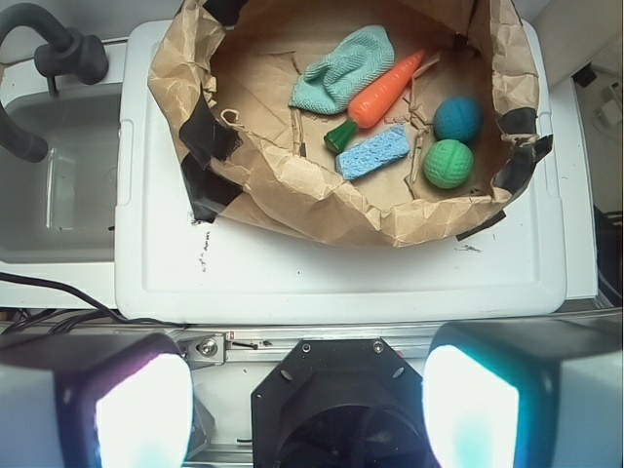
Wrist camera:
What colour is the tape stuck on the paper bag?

Black

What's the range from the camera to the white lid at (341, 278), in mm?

The camera is 276 mm from the white lid at (341, 278).

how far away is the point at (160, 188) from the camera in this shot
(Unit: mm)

Maybe 286 mm.

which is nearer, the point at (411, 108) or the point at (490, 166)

Pretty sure it's the point at (490, 166).

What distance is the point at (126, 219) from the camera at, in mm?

The depth is 286 mm.

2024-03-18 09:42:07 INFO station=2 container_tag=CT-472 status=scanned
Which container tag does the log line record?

CT-472

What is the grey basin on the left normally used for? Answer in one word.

Washing

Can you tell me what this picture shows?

An open brown paper bag holding a toy carrot, a cloth, a sponge-like block and two balls sits on a white surface beside a grey sink, with parts of a gripper in the foreground.

